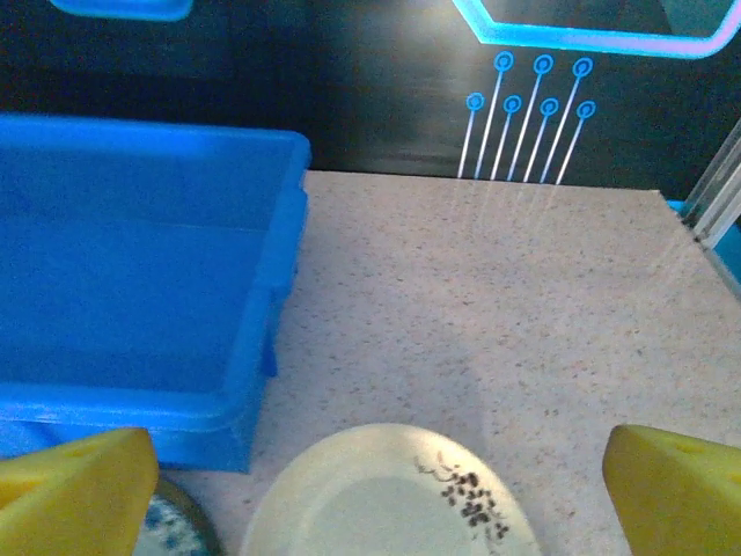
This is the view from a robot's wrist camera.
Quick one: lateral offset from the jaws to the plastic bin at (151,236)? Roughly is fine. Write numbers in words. Twenty centimetres to the left
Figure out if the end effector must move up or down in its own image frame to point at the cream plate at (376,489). Down
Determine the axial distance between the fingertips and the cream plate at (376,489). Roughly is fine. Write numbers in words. Twelve centimetres
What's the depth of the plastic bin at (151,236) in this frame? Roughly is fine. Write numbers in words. Forty centimetres
